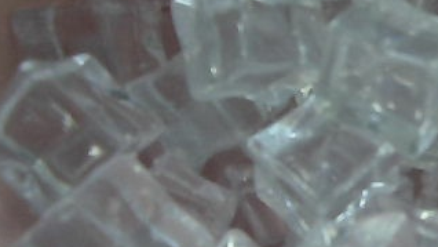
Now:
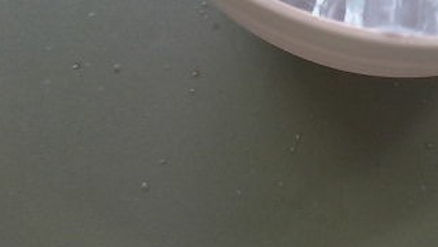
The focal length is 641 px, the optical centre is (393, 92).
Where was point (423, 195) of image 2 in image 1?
out of view
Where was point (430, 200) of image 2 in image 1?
out of view
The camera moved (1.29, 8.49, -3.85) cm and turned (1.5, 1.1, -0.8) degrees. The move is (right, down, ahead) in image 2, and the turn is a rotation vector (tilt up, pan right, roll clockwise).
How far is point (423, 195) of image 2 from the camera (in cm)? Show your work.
Same point in image 1: out of view, so can't triangulate
Depth ~ 20.4 cm
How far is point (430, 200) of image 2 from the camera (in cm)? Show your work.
Same point in image 1: out of view, so can't triangulate
Depth ~ 20.4 cm
